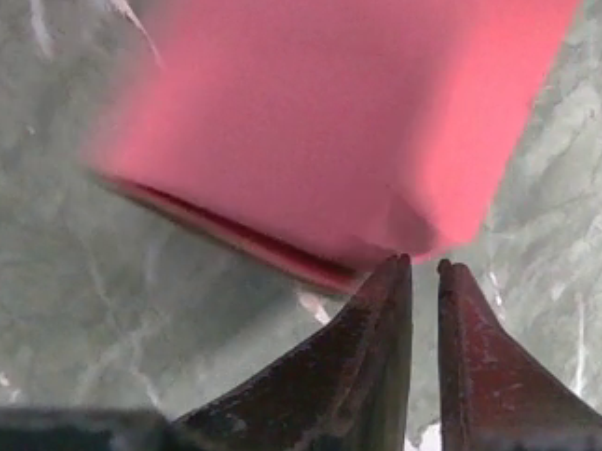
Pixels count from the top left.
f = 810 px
Operator: The point at (90, 384) and the point at (366, 62): which one is nearer to the camera?
Robot: The point at (366, 62).
Operator: So is the point at (465, 343) further from the camera than 6 inches, would you say? Reply YES or NO.
Robot: NO.
Operator: So how far away from us is the point at (144, 0) in this picture (inches)? No need to be exact.
Robot: About 5 inches.
Operator: I want to know how far the point at (588, 328) is from the camera. Measure in inches. No need to be exact.
Robot: About 8 inches.
Operator: Guess how far the point at (560, 280) is from the lens. Measure in inches. No need to be exact.
Robot: About 8 inches.
Operator: What's the z-distance of the point at (547, 293) from the camera (inches)? No need to be exact.
Robot: About 7 inches.
Operator: I want to know how far the point at (465, 343) is from the point at (547, 293). Measure in inches. No need to be exact.
Robot: About 4 inches.
